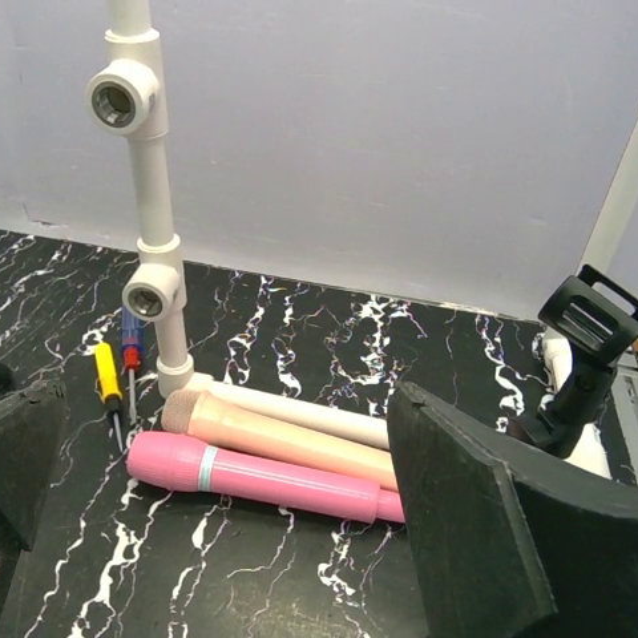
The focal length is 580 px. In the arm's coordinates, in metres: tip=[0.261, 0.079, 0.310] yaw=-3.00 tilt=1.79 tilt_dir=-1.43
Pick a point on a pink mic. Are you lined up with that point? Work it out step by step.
Pink mic: at (174, 461)
Spot straight below the gripper: below the image
Offset right in the image ≈ -0.049 m
Offset up in the image ≈ 0.190 m
Image right, in the arm's axes = (cos(yaw), sin(yaw)) = (cos(-3.00), sin(-3.00)) = (-0.990, -0.141)
Image up, in the arm's axes = (-sin(yaw), cos(yaw)) = (0.141, -0.990)
Move = offset right × image right + offset up × image up = -0.049 × (-0.990, -0.141) + 0.190 × (0.141, -0.990) = (0.075, -0.181) m
Target = tip + move = (0.261, 0.079) + (0.075, -0.181) = (0.336, -0.102) m
Distance to move = √(0.075² + (-0.181)²) = 0.196 m
Lined up (within 0.02 m)? 0.196 ≥ 0.02, so no
